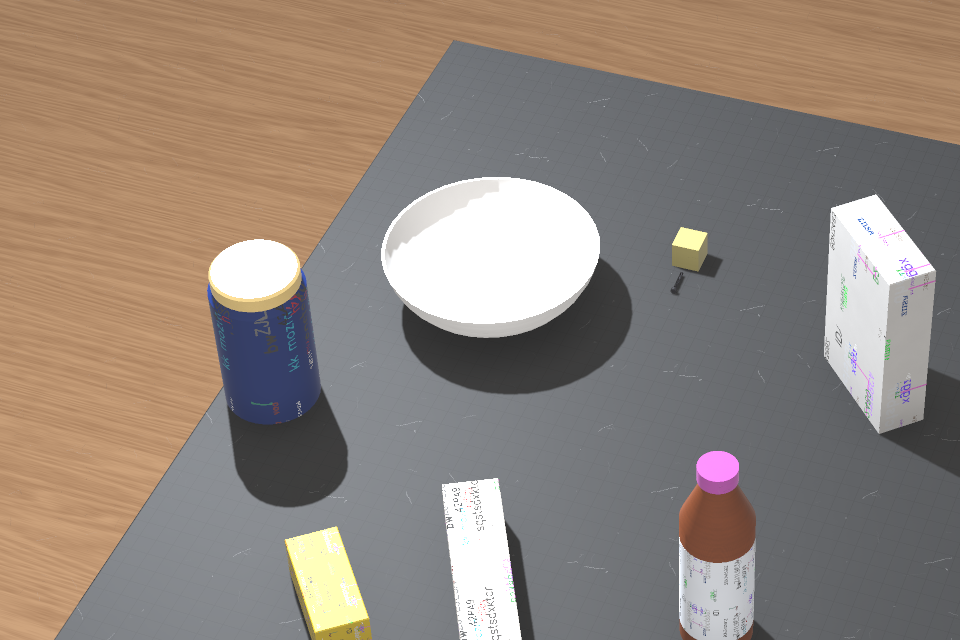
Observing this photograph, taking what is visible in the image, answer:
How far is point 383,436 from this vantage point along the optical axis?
2112 mm

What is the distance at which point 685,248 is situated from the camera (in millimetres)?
2222

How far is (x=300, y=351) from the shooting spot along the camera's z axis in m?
2.084

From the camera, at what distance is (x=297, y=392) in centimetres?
210.7

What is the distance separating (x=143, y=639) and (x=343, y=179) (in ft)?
6.246

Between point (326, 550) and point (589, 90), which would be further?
point (589, 90)

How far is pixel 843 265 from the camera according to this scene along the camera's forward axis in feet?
6.718

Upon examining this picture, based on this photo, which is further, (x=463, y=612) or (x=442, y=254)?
(x=442, y=254)

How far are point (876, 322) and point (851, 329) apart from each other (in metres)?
0.057

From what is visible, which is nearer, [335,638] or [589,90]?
[335,638]

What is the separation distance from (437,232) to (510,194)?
72mm

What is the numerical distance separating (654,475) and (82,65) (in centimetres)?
219.8

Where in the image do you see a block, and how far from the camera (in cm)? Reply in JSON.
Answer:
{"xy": [689, 249], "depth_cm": 222.1}

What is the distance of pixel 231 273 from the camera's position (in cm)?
205.3

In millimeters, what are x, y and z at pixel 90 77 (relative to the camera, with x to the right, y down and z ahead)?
(-609, -379, 4032)

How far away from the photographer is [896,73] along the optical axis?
3926 mm

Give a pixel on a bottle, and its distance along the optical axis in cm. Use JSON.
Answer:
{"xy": [717, 554], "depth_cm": 184.7}

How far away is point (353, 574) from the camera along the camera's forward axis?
1.956 m

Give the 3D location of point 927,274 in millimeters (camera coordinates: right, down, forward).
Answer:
(343, -35, 1977)
